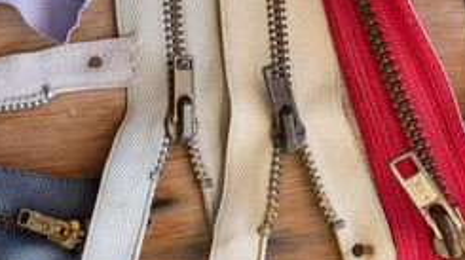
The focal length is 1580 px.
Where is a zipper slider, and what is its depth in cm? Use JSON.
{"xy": [435, 207], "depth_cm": 38.1}
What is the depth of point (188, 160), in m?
0.390
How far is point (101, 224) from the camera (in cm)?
38.1
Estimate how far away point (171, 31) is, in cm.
39.3
